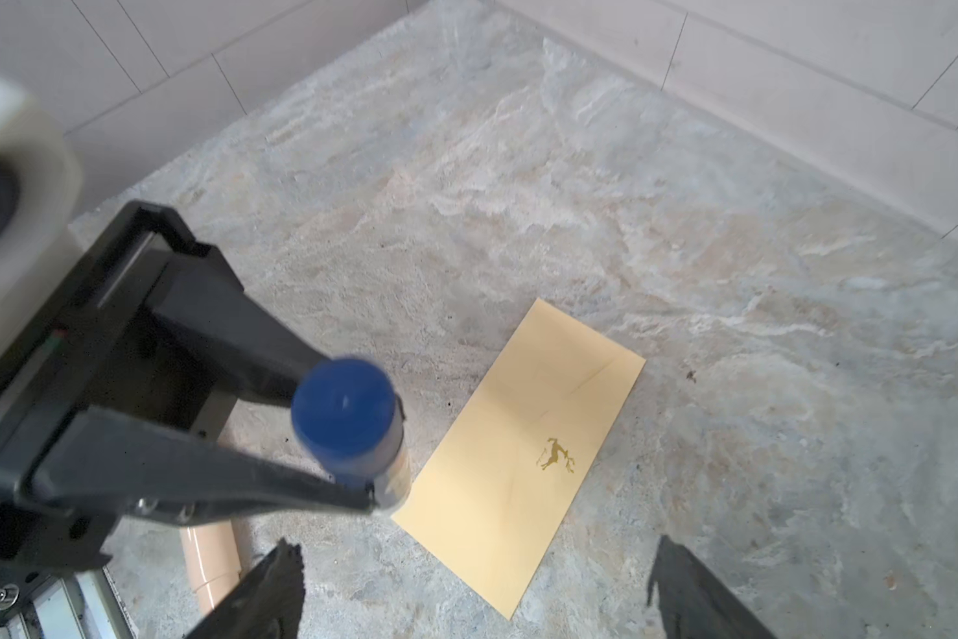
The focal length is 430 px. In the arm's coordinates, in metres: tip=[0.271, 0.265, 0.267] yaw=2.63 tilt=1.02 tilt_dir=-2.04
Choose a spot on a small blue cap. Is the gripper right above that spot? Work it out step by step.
Small blue cap: at (345, 400)
Where the gripper would land: (493, 600)
Offset right in the picture ≈ -0.029 m
Offset up in the picture ≈ 0.034 m
Picture right, in the arm's axes = (cos(yaw), sin(yaw)) = (cos(2.63), sin(2.63)) = (-0.872, 0.490)
Picture up, in the arm's axes = (-sin(yaw), cos(yaw)) = (-0.490, -0.872)
Move = offset right × picture right + offset up × picture up = -0.029 × (-0.872, 0.490) + 0.034 × (-0.490, -0.872) = (0.009, -0.044) m
New position = tip + move = (0.271, 0.265) + (0.009, -0.044) = (0.280, 0.221) m
Length of the move = √(0.009² + (-0.044)²) = 0.045 m
Lined up (within 0.02 m)? 0.045 ≥ 0.02, so no
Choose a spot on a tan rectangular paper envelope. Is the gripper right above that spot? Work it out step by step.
Tan rectangular paper envelope: at (505, 471)
Where the gripper would land: (493, 600)
Offset right in the picture ≈ 0.012 m
Offset up in the picture ≈ 0.081 m
Picture right, in the arm's axes = (cos(yaw), sin(yaw)) = (cos(2.63), sin(2.63)) = (-0.872, 0.490)
Picture up, in the arm's axes = (-sin(yaw), cos(yaw)) = (-0.490, -0.872)
Move = offset right × picture right + offset up × picture up = 0.012 × (-0.872, 0.490) + 0.081 × (-0.490, -0.872) = (-0.050, -0.065) m
New position = tip + move = (0.271, 0.265) + (-0.050, -0.065) = (0.221, 0.200) m
Length of the move = √((-0.050)² + (-0.065)²) = 0.082 m
Lined up (within 0.02 m)? 0.082 ≥ 0.02, so no
